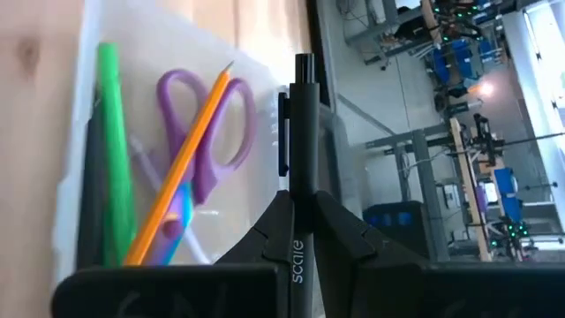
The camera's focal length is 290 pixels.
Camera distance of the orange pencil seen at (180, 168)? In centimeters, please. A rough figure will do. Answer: Around 15cm.
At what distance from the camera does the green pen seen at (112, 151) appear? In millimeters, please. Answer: 139mm.
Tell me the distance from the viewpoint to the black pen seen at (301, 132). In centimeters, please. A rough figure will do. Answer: Depth: 9cm.
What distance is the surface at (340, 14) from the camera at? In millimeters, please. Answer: The surface at (340, 14) sits about 2939mm away.
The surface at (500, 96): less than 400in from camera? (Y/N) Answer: Y
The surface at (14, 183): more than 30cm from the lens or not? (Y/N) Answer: N
